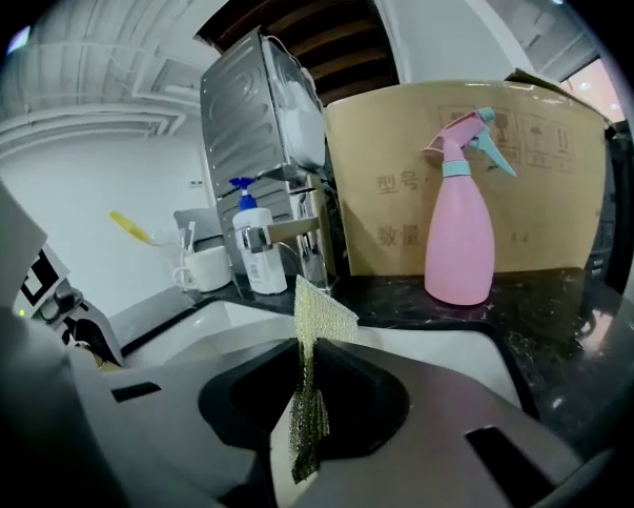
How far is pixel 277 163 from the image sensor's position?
1.790ft

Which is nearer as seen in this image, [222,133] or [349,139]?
[349,139]

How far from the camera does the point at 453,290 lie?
146 millimetres

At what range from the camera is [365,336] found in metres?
0.166

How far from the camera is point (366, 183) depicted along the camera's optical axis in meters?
0.217

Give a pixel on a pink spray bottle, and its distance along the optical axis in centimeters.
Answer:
(458, 222), 13.9 centimeters

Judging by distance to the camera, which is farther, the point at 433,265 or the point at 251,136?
the point at 251,136

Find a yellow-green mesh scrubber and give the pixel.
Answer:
(317, 317)

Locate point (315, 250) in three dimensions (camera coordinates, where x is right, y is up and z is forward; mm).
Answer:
(-2, 5, 229)

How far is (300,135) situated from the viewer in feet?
1.758

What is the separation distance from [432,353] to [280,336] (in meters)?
0.184

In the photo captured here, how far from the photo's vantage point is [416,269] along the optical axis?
0.230m

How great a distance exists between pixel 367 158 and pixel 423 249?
6.11 inches

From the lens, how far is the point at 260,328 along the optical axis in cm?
20.4

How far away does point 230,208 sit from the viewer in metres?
0.709

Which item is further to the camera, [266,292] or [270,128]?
[270,128]

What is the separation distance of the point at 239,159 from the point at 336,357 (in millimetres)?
785

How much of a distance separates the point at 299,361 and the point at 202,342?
166mm

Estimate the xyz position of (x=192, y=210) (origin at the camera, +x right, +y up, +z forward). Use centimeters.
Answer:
(-156.1, 55.4, 166.8)
